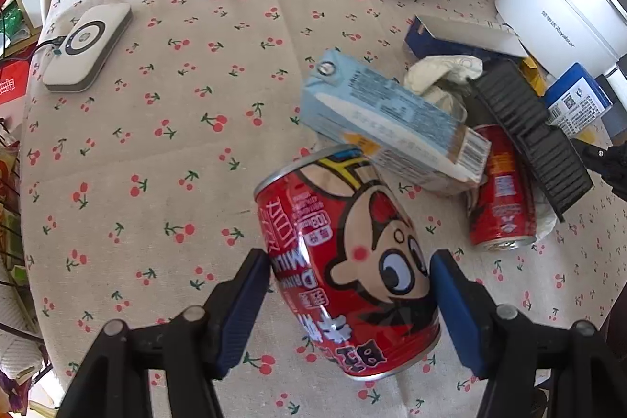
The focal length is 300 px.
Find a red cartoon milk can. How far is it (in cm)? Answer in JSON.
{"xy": [347, 263], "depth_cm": 9.6}
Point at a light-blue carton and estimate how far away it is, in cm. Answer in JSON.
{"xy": [390, 129], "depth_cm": 16.2}
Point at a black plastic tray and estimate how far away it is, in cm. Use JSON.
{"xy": [534, 124], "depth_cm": 18.2}
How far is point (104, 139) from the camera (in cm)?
14.7
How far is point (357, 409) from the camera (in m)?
0.137
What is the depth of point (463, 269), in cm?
19.5
